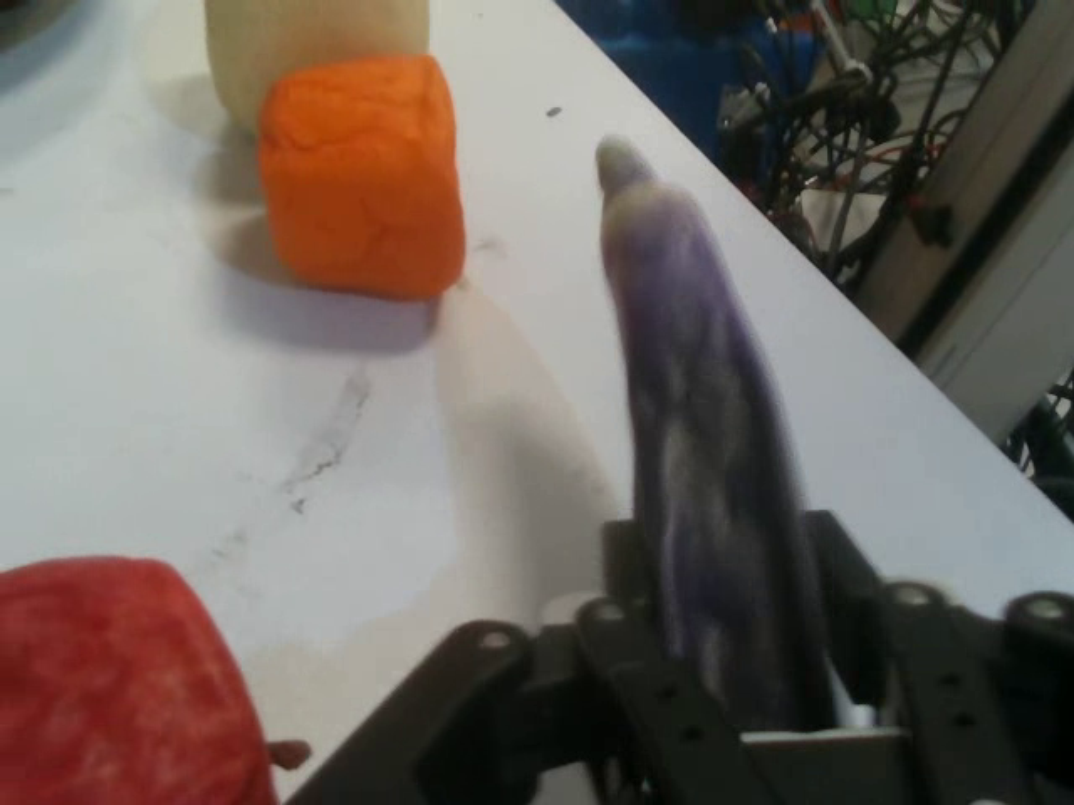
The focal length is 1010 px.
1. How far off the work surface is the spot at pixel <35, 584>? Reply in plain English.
It's 6.3 centimetres up.
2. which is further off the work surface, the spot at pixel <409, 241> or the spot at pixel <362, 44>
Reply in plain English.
The spot at pixel <362, 44> is higher.
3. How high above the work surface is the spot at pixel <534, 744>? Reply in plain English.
Its height is 7.7 centimetres.
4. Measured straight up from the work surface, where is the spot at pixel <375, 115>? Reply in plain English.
Its height is 5.6 centimetres.
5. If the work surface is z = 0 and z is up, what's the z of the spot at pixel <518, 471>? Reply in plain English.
It's 0.0 centimetres up.
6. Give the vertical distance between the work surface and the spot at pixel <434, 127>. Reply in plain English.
Its height is 5.7 centimetres.
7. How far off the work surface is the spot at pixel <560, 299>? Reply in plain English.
Its height is 0.0 centimetres.
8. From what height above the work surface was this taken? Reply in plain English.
The camera is at 20.4 centimetres.
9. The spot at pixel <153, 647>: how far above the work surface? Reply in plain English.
It's 6.2 centimetres up.
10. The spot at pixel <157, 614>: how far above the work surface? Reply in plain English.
It's 6.1 centimetres up.
